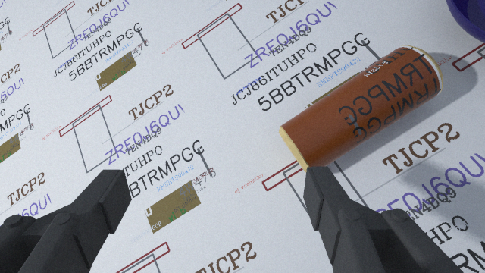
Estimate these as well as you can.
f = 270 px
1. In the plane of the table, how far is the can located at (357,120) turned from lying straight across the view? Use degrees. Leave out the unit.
30
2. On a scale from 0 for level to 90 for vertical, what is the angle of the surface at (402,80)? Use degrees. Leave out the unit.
12
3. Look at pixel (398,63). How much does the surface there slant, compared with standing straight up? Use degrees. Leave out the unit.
73
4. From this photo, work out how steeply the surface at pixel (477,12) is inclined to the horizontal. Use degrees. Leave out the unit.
0
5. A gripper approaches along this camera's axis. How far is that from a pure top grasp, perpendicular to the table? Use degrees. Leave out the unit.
23
